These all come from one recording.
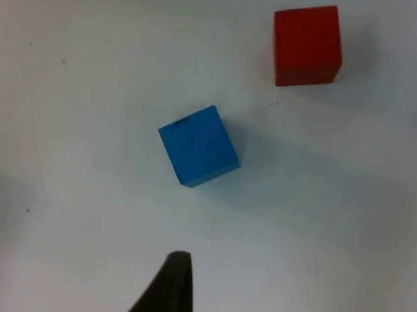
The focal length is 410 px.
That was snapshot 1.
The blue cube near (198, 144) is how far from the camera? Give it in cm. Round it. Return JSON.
{"answer_cm": 33}
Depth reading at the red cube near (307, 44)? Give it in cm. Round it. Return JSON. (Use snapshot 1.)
{"answer_cm": 33}
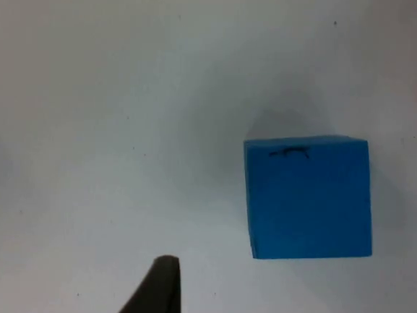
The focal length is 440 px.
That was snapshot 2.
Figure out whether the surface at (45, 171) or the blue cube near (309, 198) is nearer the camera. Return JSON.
{"answer": "blue cube near (309, 198)"}
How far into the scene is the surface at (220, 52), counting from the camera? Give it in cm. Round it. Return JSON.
{"answer_cm": 23}
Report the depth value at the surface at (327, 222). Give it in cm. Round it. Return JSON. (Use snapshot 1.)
{"answer_cm": 36}
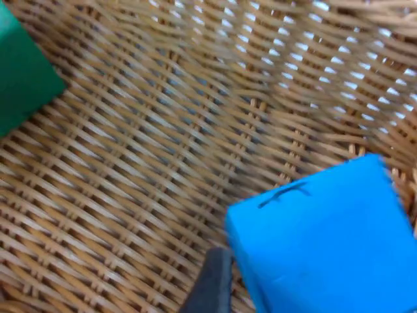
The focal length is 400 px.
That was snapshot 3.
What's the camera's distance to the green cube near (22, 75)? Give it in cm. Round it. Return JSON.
{"answer_cm": 16}
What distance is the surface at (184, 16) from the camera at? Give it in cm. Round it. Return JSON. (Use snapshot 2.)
{"answer_cm": 23}
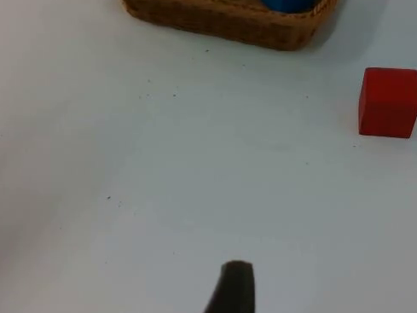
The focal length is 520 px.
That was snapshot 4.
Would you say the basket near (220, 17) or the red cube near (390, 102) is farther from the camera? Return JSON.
{"answer": "basket"}
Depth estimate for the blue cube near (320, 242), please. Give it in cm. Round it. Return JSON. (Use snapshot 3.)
{"answer_cm": 12}
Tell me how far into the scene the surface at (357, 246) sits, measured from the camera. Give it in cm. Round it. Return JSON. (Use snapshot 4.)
{"answer_cm": 44}
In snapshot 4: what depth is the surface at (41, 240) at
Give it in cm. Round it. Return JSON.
{"answer_cm": 47}
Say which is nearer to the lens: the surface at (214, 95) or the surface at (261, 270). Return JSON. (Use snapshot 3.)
{"answer": "surface at (261, 270)"}
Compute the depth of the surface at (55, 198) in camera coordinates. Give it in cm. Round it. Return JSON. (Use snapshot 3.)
{"answer_cm": 18}
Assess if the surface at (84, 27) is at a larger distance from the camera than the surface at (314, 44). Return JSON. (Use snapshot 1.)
{"answer": true}
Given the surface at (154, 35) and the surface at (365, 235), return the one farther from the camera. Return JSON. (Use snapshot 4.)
{"answer": "surface at (154, 35)"}
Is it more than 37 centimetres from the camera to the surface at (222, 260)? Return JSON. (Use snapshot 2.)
{"answer": false}
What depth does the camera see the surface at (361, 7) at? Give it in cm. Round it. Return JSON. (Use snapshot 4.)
{"answer_cm": 66}
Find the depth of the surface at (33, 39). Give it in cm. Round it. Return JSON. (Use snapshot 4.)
{"answer_cm": 66}
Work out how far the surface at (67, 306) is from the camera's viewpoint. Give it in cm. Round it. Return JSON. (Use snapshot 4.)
{"answer_cm": 42}
